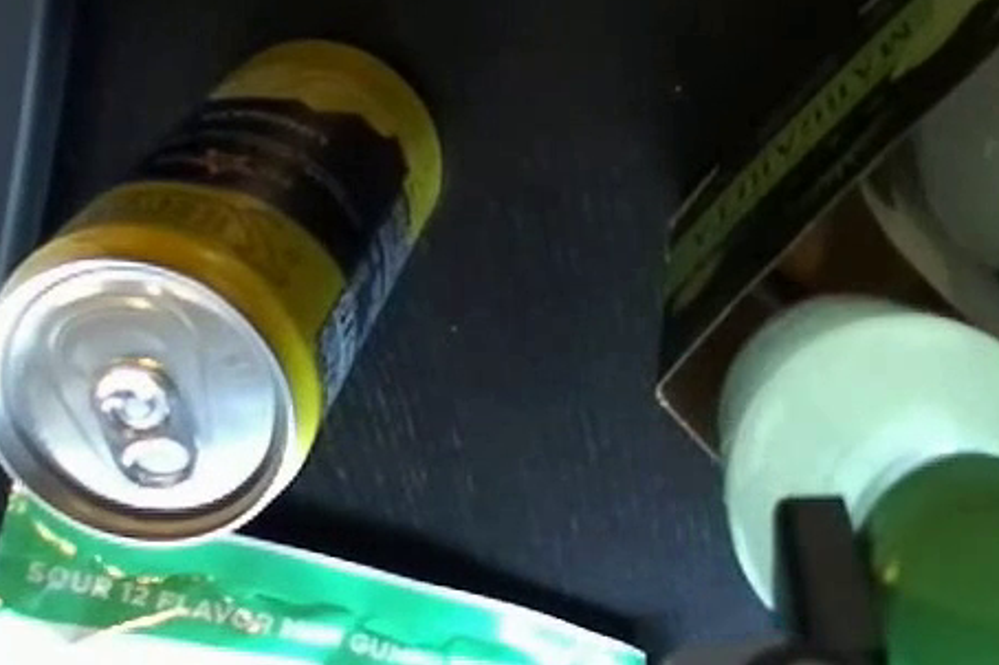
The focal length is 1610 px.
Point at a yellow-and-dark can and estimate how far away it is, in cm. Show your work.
Position in the image: (181, 320)
Edges: (79, 215), (356, 356)
Size in pixels = sqrt((356 - 79)^2 + (356 - 215)^2) = 311 px
Actual size ≈ 5.3 cm
Distance = focal length * actual size / size in pixels = 1610 * 5.3 / 311 = 27.4 cm
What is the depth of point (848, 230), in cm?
29.0
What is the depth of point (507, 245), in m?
0.415
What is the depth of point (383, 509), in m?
0.451
